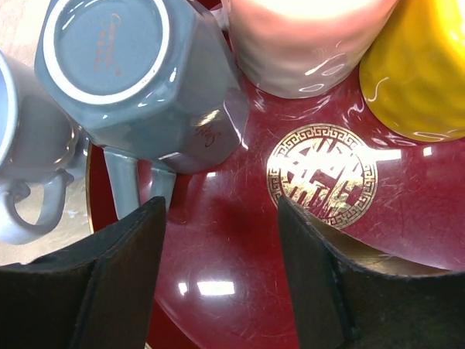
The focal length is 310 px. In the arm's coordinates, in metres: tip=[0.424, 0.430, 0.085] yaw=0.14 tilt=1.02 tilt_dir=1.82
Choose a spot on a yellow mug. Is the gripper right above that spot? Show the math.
Yellow mug: at (412, 68)
Going straight down, the gripper lands at: (237, 205)
Error right in the image ≈ 0.090 m
Error up in the image ≈ 0.061 m
Image right, in the arm's axes = (cos(yaw), sin(yaw)) = (cos(0.14), sin(0.14)) = (0.990, 0.140)
Image up, in the arm's axes = (-sin(yaw), cos(yaw)) = (-0.140, 0.990)
Move = error right * image right + error up * image up = 0.090 * (0.990, 0.140) + 0.061 * (-0.140, 0.990) = (0.081, 0.073) m
Goal = tip + move = (0.424, 0.430) + (0.081, 0.073) = (0.505, 0.503) m
Distance to move = sqrt(0.081^2 + 0.073^2) = 0.109 m
Lined up (within 0.02 m)? 0.109 >= 0.02, so no
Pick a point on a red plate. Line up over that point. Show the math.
Red plate: at (383, 186)
Going straight down, the gripper lands at: (237, 205)
Error right in the image ≈ 0.093 m
Error up in the image ≈ 0.011 m
Image right, in the arm's axes = (cos(yaw), sin(yaw)) = (cos(0.14), sin(0.14)) = (0.990, 0.140)
Image up, in the arm's axes = (-sin(yaw), cos(yaw)) = (-0.140, 0.990)
Move = error right * image right + error up * image up = 0.093 * (0.990, 0.140) + 0.011 * (-0.140, 0.990) = (0.091, 0.024) m
Goal = tip + move = (0.424, 0.430) + (0.091, 0.024) = (0.515, 0.454) m
Distance to move = sqrt(0.091^2 + 0.024^2) = 0.094 m
Lined up to begin with (within 0.02 m)? 0.094 >= 0.02, so no
